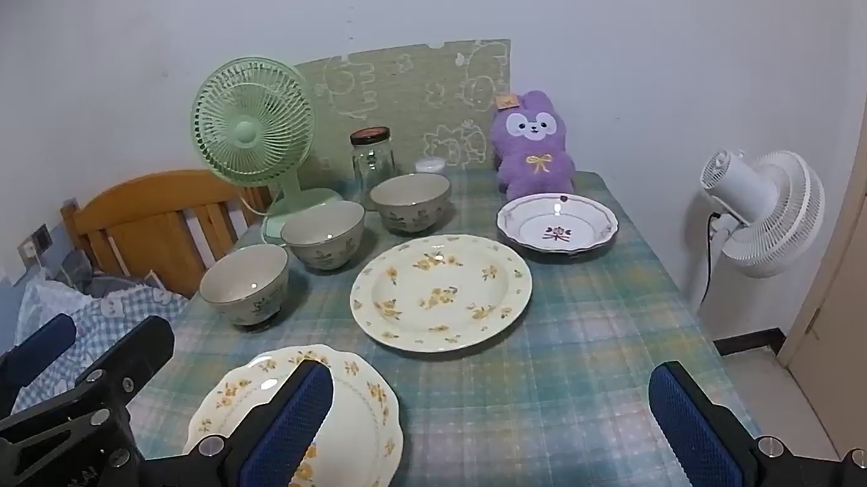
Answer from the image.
Cutting the photo along a vertical line between the green fan near <252, 111> and the white clip fan near <769, 201>, which half, right or left, would the white clip fan near <769, 201> end up in?

right

Would a block dropped immediately to the image-right of the white clip fan near <769, 201> crowd the space between the white clip fan near <769, 201> and the purple plush toy?

no

